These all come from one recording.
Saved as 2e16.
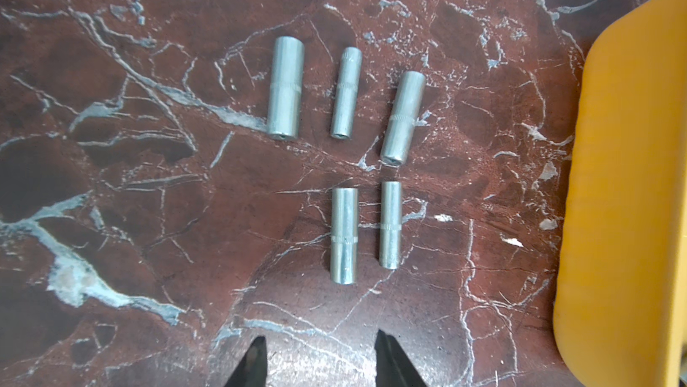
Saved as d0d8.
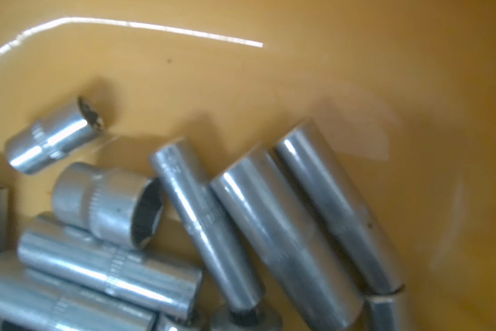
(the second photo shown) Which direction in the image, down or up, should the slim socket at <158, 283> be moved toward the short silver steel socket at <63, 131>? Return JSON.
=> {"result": "up"}
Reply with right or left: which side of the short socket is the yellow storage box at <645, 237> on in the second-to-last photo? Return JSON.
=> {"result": "right"}
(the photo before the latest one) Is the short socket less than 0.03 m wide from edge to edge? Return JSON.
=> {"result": true}
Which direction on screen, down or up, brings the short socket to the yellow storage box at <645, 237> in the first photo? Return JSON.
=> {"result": "down"}
